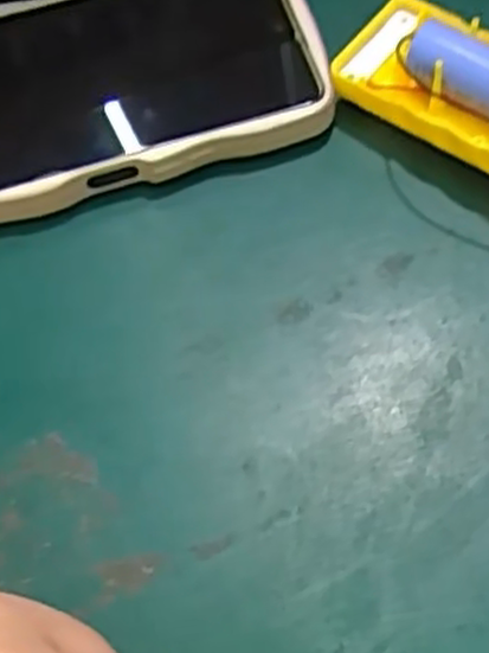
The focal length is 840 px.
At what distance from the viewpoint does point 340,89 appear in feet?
0.978

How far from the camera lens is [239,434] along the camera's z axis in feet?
0.832

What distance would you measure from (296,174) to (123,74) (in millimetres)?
102

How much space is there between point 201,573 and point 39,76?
0.214m

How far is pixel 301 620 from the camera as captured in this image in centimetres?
22.2

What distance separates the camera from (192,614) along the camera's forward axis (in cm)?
22.6

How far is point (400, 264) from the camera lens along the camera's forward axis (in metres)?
0.275

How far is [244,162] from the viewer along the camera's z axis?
0.977 ft

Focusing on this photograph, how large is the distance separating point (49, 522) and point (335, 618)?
0.285ft

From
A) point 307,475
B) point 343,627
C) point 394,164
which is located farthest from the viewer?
point 394,164

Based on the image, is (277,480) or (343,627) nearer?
(343,627)

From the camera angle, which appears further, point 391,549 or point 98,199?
point 98,199

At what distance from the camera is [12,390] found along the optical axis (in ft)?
0.876

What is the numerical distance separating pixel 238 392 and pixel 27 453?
0.213ft

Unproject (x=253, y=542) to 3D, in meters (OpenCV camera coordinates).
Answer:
(0.002, 0.062, 0.235)

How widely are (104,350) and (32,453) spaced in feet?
0.129

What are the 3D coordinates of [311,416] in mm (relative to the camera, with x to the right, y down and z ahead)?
(20, 27, 253)

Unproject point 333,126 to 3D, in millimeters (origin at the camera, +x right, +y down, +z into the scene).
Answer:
(31, -66, 299)

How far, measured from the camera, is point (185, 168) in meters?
0.295

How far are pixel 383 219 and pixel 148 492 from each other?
118 mm

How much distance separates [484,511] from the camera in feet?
0.756

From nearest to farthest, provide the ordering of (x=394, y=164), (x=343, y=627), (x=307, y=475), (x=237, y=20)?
(x=343, y=627)
(x=307, y=475)
(x=394, y=164)
(x=237, y=20)
